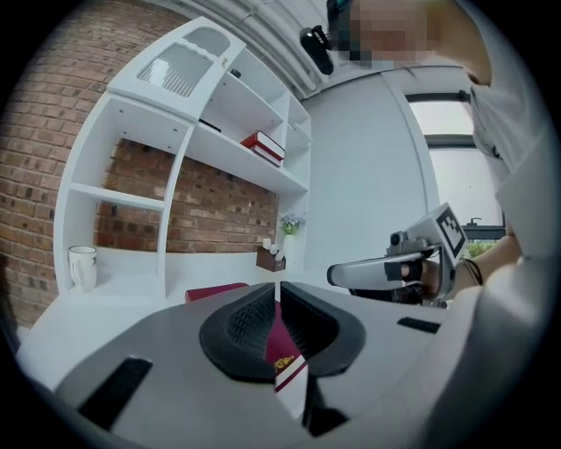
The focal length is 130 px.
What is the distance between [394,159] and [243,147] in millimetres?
1045

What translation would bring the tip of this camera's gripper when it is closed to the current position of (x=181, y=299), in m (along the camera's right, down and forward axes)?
(-0.276, 0.163, 0.175)

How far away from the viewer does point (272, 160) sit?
21.60 inches

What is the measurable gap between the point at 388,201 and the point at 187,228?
1.214 metres

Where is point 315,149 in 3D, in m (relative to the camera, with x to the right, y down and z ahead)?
(0.348, -0.695, 1.175)

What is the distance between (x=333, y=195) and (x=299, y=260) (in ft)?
1.718

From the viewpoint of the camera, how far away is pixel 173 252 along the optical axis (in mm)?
505

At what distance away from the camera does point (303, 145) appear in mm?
832

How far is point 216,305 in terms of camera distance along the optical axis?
72 mm

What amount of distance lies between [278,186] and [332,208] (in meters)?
0.373

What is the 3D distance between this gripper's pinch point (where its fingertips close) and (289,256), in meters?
0.708

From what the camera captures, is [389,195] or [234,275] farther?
[389,195]

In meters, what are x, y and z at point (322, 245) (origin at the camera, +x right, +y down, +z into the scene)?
(0.260, 0.152, 0.777)

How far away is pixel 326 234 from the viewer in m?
0.784

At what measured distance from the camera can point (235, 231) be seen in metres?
0.770

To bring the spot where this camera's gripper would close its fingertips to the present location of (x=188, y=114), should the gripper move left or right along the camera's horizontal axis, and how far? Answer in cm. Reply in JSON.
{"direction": "left", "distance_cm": 26.4}

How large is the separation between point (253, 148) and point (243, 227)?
0.483 meters

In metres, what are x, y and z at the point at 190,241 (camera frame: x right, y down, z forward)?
(-0.430, 0.101, 0.571)

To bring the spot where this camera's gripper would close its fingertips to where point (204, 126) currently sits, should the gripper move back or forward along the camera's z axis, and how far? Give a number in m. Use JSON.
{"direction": "forward", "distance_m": 0.218}

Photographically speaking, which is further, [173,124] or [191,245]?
[191,245]

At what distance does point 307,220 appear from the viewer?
0.865 m

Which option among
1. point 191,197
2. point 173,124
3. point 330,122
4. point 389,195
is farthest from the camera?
point 330,122

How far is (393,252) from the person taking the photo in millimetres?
153

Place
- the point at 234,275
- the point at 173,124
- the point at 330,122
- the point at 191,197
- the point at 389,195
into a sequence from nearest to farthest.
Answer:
the point at 173,124 < the point at 191,197 < the point at 234,275 < the point at 389,195 < the point at 330,122

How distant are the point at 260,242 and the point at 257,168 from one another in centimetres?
51.9

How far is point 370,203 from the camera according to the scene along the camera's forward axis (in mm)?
821

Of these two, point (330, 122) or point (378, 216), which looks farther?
point (330, 122)
